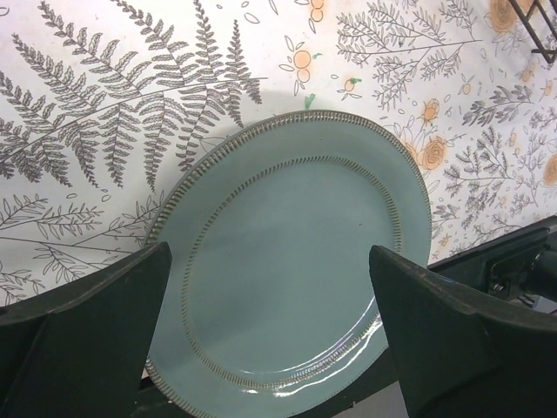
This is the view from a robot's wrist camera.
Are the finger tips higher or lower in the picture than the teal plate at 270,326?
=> In the picture, the finger tips appear higher than the teal plate at 270,326.
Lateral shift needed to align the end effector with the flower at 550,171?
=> The lateral shift required before the jaws line up with the flower at 550,171 is 33.7 centimetres right.
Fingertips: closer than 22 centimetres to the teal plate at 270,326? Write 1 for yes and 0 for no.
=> 1
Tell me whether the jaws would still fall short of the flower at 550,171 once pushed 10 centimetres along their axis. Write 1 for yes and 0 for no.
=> 1
